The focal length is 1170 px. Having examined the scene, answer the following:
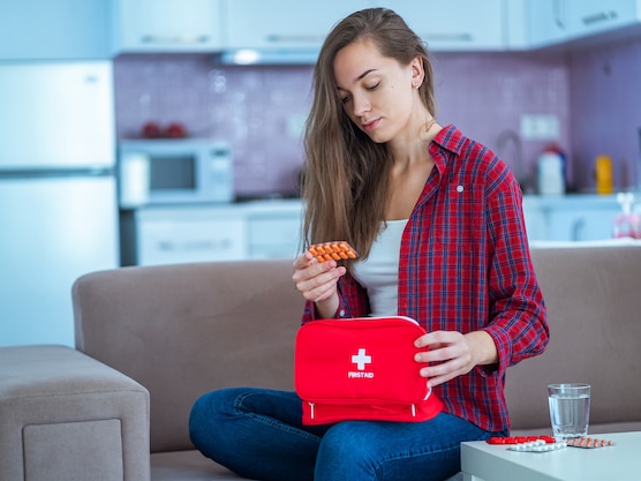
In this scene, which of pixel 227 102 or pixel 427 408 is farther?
pixel 227 102

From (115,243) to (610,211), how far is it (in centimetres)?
221

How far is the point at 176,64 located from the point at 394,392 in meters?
4.39

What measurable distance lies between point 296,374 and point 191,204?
3705 millimetres

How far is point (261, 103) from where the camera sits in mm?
6150

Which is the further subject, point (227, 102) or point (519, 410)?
point (227, 102)

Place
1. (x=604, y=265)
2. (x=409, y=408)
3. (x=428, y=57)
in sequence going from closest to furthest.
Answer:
(x=409, y=408) < (x=428, y=57) < (x=604, y=265)

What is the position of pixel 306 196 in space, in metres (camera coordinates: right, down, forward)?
(-0.03, -0.09, 2.37)

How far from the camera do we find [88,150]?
5.30 metres

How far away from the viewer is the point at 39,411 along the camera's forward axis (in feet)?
6.38

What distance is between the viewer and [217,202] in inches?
223

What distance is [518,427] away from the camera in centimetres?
263

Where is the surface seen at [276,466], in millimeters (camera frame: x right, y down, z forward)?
(-83, 422, 2193)

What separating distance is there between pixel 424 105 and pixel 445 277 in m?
0.38

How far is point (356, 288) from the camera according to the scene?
7.44 ft

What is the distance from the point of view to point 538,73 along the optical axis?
255 inches

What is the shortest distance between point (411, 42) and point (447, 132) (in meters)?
0.20

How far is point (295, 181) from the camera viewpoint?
6093 mm

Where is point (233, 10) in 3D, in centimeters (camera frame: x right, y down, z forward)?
(-42, -111, 565)

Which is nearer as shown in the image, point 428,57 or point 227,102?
point 428,57

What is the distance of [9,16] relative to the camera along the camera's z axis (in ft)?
19.1

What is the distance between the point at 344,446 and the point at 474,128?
4.69 m

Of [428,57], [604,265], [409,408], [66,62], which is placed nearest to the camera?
[409,408]
